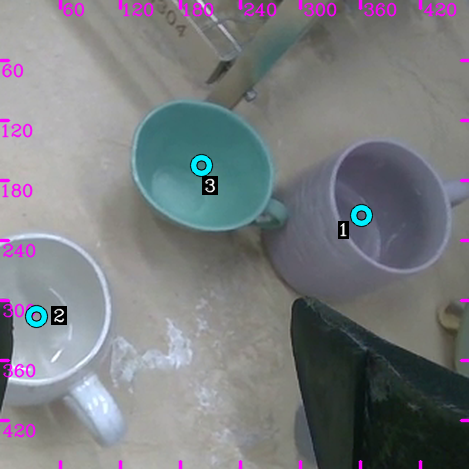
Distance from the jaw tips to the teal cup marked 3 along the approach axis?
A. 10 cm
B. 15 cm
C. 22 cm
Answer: C.
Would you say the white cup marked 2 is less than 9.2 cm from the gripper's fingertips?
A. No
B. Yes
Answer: A.
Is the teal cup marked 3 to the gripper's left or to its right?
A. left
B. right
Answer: B.
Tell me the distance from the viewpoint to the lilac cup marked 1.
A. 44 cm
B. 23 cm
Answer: A.
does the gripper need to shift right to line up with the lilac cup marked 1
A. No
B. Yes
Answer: B.
